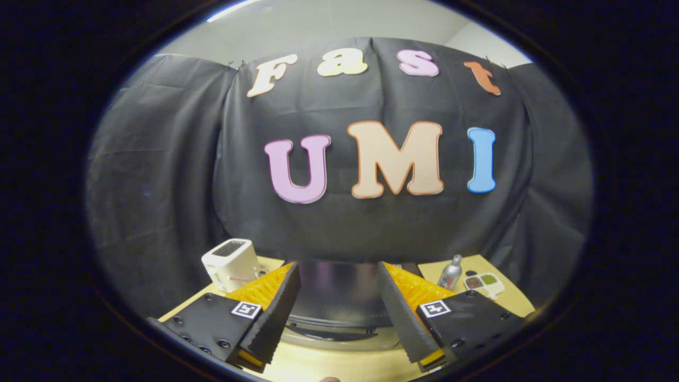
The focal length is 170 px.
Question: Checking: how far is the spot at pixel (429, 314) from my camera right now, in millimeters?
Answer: about 56 millimeters

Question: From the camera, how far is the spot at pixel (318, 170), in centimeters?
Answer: about 67.4 centimeters

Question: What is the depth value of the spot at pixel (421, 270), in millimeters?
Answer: about 595 millimeters

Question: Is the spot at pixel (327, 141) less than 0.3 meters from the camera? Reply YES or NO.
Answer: NO

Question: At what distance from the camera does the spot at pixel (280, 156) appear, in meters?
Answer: about 0.692 meters

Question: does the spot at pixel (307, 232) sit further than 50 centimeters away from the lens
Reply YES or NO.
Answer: YES

